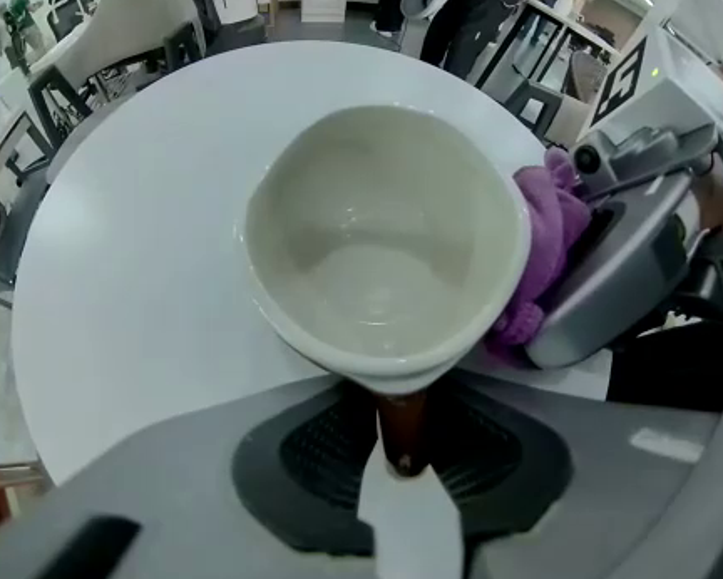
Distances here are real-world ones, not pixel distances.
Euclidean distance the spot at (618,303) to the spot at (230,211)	22 cm
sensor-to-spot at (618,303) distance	6 cm
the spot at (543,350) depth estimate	8 cm
